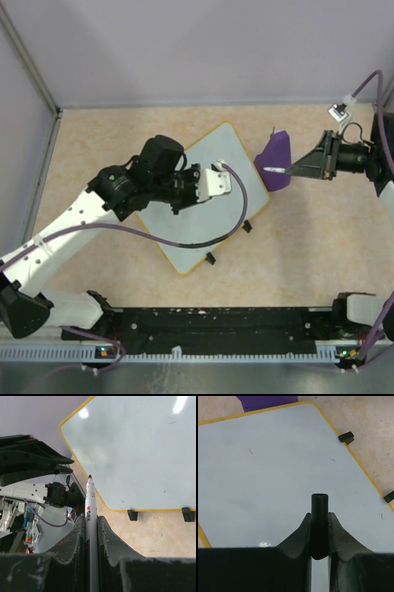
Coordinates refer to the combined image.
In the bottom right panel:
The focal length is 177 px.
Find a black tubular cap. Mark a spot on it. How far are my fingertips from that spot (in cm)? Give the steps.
Where the fingertips would meet: at (321, 516), depth ≈ 14.9 cm
Black tubular cap: at (319, 503), depth ≈ 12.1 cm
Ahead = object depth − fingertip depth = 12.1 − 14.9 = -2.8 cm
Right of the fingertips ≈ -0.1 cm
Down from the fingertips ≈ -1.3 cm
Total distance = √(ahead² + right² + down²) = √((-2.8)² + (-0.1)² + (-1.3)²) = 3.1 cm
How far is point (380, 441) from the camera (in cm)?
35.4
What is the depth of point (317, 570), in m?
0.232
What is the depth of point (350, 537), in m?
0.092
